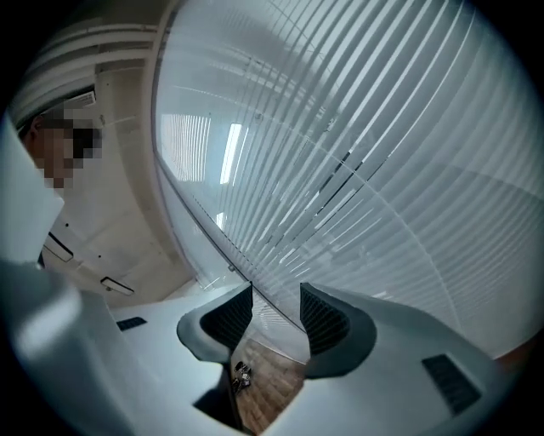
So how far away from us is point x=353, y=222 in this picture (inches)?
6.9 inches
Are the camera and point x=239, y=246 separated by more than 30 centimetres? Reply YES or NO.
YES
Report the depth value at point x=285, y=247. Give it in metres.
0.287 metres
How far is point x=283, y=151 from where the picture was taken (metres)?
0.194 metres
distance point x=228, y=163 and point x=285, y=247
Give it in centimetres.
23.8 centimetres
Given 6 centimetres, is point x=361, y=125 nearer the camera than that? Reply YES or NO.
NO
